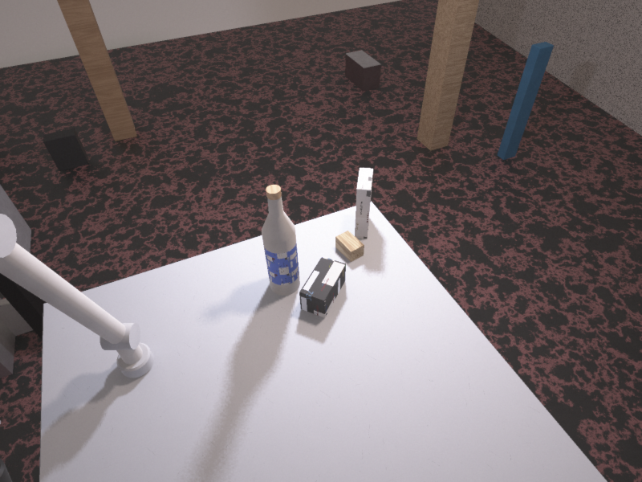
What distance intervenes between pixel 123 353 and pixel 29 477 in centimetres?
117.0

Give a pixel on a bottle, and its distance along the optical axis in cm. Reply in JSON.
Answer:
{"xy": [280, 246], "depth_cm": 93.6}

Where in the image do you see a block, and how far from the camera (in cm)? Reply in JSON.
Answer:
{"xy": [349, 246], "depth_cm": 111.8}

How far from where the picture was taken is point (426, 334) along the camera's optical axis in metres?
0.970

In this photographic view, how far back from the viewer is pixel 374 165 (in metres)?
2.929

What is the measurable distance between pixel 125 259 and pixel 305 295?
1.713m

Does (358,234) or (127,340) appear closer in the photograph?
(127,340)

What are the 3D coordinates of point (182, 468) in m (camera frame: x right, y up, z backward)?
(-0.252, -0.415, -0.780)

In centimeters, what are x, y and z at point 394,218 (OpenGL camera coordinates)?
(43.6, 13.6, -254.0)

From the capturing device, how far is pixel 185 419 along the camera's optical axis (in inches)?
33.22

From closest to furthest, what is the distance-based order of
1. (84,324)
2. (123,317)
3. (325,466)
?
(84,324), (325,466), (123,317)

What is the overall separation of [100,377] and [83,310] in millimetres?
292

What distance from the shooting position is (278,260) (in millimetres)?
969

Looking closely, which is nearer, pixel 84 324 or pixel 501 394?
pixel 84 324

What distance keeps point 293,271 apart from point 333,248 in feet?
0.632

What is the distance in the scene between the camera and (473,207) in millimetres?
2592

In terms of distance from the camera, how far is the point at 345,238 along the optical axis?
113.7cm

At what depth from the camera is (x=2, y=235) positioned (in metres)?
0.509

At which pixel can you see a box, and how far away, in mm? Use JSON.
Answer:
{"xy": [323, 286], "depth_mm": 992}

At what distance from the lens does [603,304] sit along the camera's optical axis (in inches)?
81.40
